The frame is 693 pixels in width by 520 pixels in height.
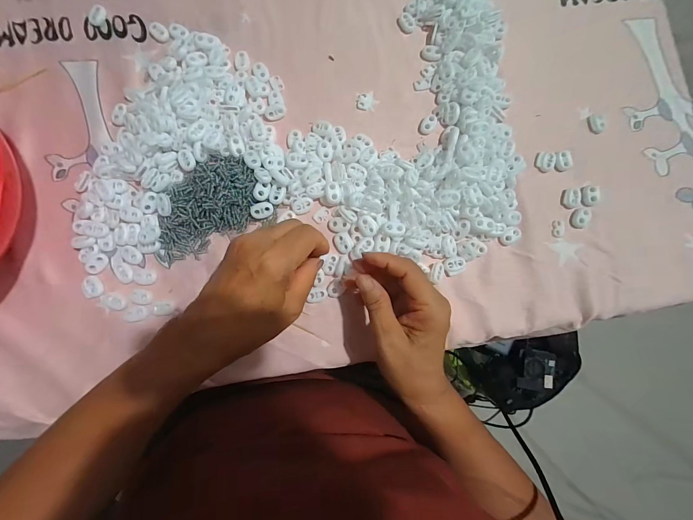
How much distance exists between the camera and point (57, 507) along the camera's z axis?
20.7 cm

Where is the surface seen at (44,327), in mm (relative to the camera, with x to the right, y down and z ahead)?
(-294, 66, 303)

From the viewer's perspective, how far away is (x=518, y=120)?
0.357 metres

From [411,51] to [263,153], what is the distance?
20.1 centimetres

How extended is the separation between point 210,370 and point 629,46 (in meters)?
0.538

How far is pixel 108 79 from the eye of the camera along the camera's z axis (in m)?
0.329

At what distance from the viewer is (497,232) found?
1.036ft

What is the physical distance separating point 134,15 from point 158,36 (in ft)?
0.130

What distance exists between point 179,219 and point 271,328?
161mm

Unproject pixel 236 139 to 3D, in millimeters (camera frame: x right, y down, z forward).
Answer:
(-112, -123, 318)

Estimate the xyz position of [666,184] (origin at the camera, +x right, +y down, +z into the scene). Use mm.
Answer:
(347, -81, 337)

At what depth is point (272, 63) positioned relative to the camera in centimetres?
33.8

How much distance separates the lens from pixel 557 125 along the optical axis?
13.51 inches

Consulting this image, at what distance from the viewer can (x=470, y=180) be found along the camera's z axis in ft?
1.010

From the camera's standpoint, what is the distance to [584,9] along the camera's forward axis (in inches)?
13.89

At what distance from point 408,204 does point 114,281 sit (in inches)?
12.05

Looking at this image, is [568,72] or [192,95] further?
[568,72]

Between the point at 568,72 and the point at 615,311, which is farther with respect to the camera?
the point at 568,72

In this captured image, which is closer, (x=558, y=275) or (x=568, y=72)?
(x=558, y=275)

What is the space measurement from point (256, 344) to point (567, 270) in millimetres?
316

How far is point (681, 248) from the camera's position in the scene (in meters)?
0.330
